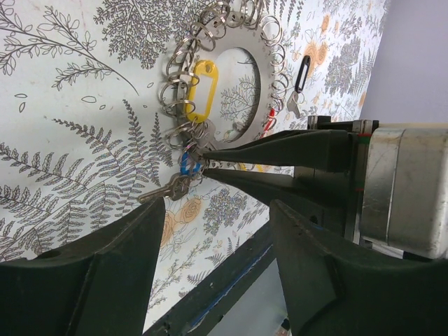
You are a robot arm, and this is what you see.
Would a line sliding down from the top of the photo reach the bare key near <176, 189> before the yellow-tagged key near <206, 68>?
no
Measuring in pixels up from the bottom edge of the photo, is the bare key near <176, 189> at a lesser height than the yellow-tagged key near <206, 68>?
yes
